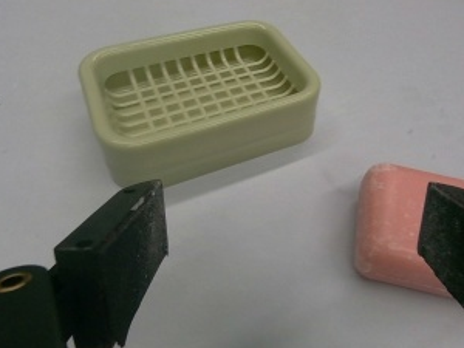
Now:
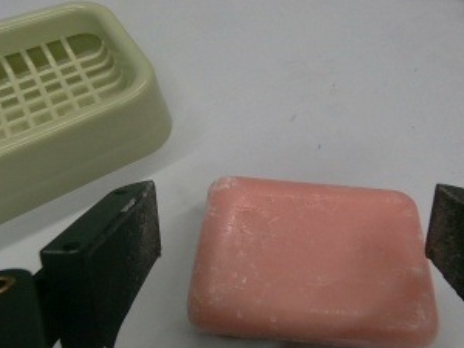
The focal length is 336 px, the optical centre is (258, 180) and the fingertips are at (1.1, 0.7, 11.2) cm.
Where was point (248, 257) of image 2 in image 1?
[412, 219]
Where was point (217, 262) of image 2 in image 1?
[389, 219]
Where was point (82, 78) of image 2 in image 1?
[252, 78]
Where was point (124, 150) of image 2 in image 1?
[285, 137]
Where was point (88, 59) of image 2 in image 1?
[254, 64]
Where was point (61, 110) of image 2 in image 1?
[239, 101]
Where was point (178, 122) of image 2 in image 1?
[318, 123]
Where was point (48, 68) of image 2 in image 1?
[225, 68]
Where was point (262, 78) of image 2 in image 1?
[382, 97]
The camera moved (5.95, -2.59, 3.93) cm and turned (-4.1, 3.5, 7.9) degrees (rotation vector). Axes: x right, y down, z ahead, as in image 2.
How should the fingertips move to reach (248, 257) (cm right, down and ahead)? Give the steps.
Match in image 1: (412, 219)
Lens distortion: small
Corrected for the turn = (412, 219) rotated by (4.1, -3.5, -7.9) degrees = (389, 175)
Shift in x = 389 - 248 = 141 px
Pixels from centre = 389 - 258 = 131 px
Depth = (focal length · move right - pixels from centre · move ahead) / shift = (336 · 5.95 - 131 · 3.93) / 141 = (1999.2 - 514.83) / 141 = 1484.37 / 141 = 10.5 cm
Right of the camera = (x - centre x) · depth / focal length = (248 - 258) · 10.5 / 336 = -0.3 cm
Down from the camera = (y - centre y) · depth / focal length = (257 - 180) · 10.5 / 336 = 2.4 cm
From the fingertips = (right, down, depth) - fingertips = (-0.3, 2.4, 10.5) - (1.1, 0.7, 11.2) = (-1.4, 1.7, -0.7) cm
Is that point where the fingertips would close? maybe
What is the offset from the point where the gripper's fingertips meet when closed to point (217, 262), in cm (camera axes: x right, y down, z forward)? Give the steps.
Match in image 1: (389, 219)
Lens distortion: small
Corrected for the turn = (389, 219) rotated by (4.1, -3.5, -7.9) degrees = (368, 178)
Shift in x = 368 - 217 = 151 px
Pixels from centre = 368 - 258 = 110 px
Depth = (focal length · move right - pixels from centre · move ahead) / shift = (336 · 5.95 - 110 · 3.93) / 151 = (1999.2 - 432.3) / 151 = 1566.9 / 151 = 10.4 cm
Right of the camera = (x - centre x) · depth / focal length = (217 - 258) · 10.4 / 336 = -1.3 cm
Down from the camera = (y - centre y) · depth / focal length = (262 - 180) · 10.4 / 336 = 2.5 cm
From the fingertips = (right, down, depth) - fingertips = (-1.3, 2.5, 10.4) - (1.1, 0.7, 11.2) = (-2.4, 1.8, -0.8) cm
Is that point where the fingertips would close? maybe
